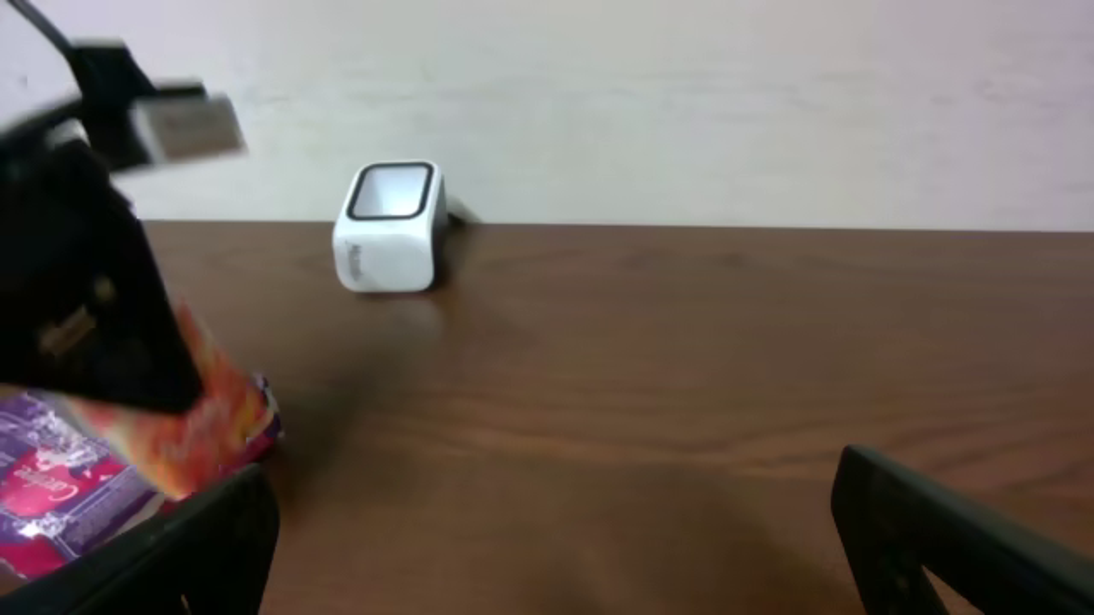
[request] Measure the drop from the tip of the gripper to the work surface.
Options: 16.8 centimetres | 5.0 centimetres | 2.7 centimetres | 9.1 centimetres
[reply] 16.8 centimetres
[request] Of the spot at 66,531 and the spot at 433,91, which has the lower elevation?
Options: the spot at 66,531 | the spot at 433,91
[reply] the spot at 66,531
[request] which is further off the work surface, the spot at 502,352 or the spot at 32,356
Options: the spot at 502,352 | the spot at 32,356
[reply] the spot at 32,356
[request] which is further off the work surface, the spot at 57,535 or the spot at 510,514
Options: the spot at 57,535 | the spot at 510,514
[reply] the spot at 57,535
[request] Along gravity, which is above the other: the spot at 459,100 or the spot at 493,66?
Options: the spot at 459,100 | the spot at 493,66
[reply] the spot at 493,66
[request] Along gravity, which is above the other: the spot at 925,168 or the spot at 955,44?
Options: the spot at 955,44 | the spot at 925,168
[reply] the spot at 955,44
